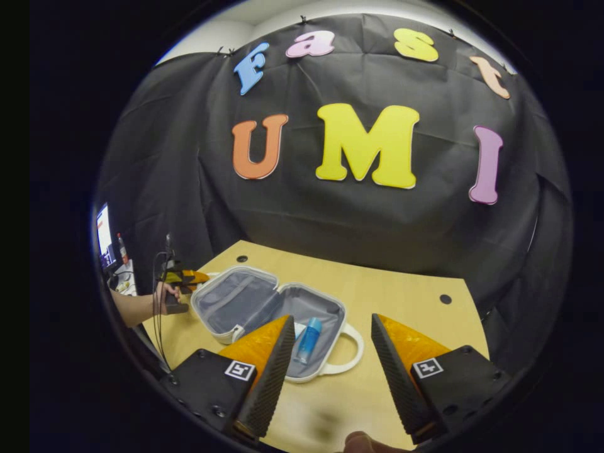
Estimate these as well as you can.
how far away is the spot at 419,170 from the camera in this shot ~23.9 inches
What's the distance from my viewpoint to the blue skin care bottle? ~16.5 inches
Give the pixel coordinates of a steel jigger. I don't see a steel jigger.
